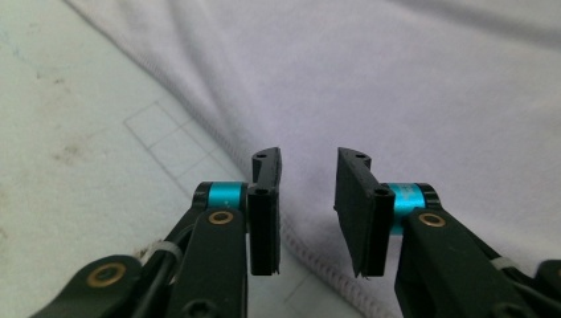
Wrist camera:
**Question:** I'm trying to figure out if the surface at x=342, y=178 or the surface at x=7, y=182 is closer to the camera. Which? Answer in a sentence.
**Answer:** Between the surface at x=342, y=178 and the surface at x=7, y=182, the one that comes first in depth is the surface at x=342, y=178.

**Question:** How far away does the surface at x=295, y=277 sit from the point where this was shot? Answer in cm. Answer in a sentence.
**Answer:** The z-distance from the camera to the surface at x=295, y=277 is 11.1 centimeters.

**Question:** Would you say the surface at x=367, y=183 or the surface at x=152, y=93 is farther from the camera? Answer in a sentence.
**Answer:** Out of the surface at x=367, y=183 and the surface at x=152, y=93, the one further from the camera is the surface at x=152, y=93.

